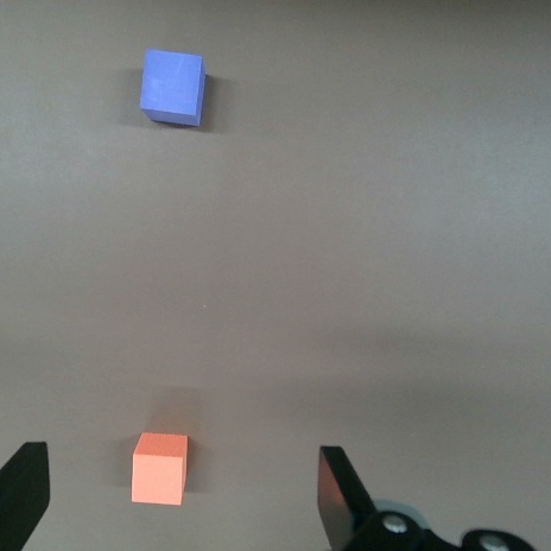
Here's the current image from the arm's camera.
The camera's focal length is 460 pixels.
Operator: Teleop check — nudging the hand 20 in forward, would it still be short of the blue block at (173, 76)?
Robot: No
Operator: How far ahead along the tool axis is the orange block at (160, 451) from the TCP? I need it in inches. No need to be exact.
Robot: 15 in
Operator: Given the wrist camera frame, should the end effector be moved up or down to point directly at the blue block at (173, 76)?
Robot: Up
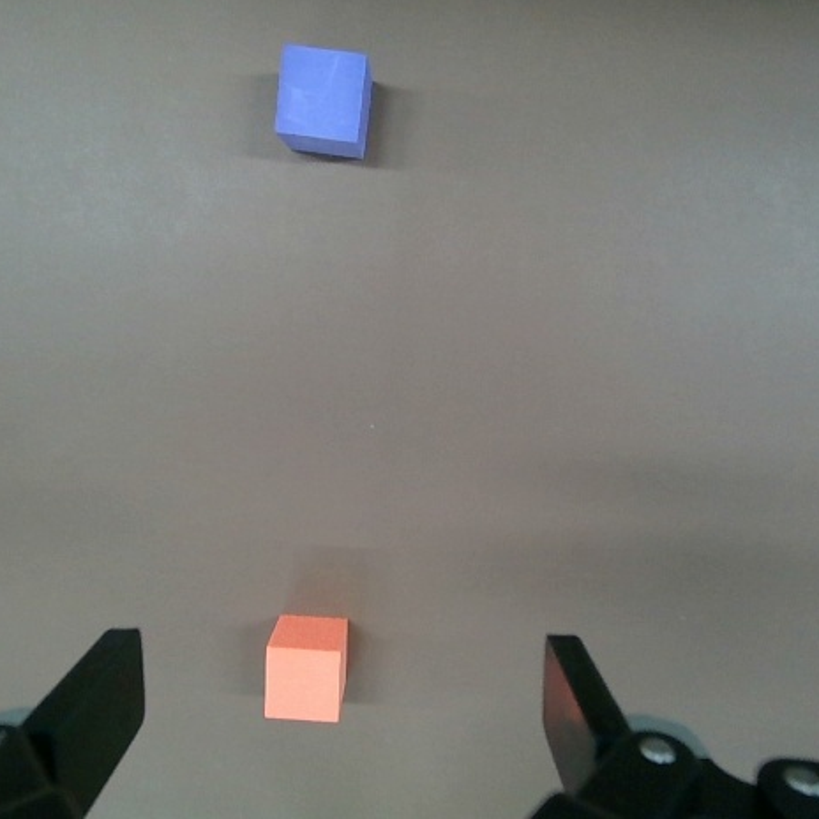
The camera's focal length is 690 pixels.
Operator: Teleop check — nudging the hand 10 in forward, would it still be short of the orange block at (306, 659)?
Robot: Yes
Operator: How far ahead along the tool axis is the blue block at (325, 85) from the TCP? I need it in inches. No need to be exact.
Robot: 13 in
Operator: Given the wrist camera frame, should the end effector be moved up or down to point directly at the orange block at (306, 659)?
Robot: Down
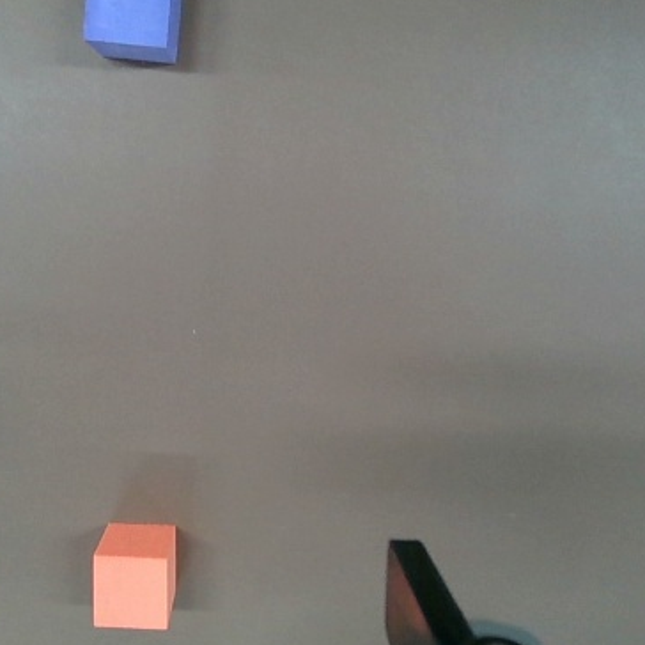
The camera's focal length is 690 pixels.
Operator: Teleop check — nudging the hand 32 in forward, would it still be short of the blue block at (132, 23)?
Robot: No
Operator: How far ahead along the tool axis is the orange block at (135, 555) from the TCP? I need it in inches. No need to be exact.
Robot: 15 in
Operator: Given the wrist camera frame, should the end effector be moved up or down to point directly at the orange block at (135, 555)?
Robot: Down
